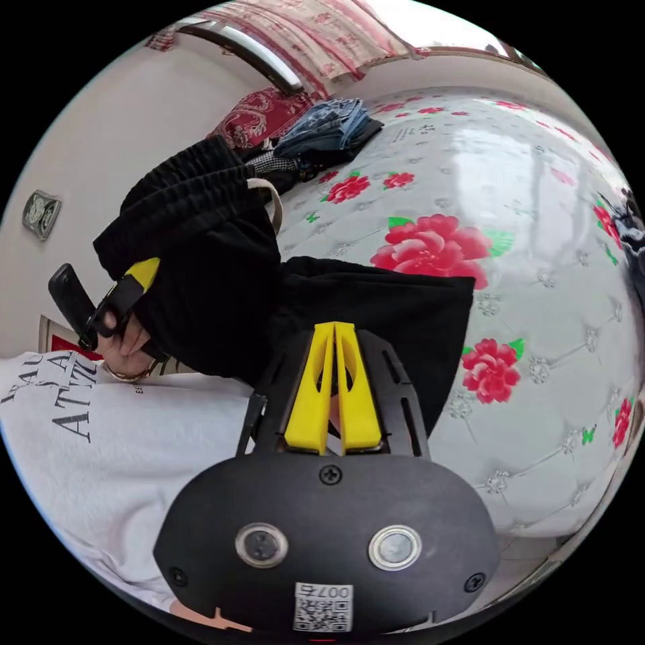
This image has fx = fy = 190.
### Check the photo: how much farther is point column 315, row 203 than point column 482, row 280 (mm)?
Roughly 448 millimetres.

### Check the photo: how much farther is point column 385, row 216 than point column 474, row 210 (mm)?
Roughly 154 millimetres.

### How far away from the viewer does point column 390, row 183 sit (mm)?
Roughly 523 millimetres.

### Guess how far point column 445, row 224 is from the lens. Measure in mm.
Roughly 365 millimetres.

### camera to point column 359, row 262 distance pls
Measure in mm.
Roughly 472 millimetres.

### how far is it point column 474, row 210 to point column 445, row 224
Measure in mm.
Roughly 97 millimetres.

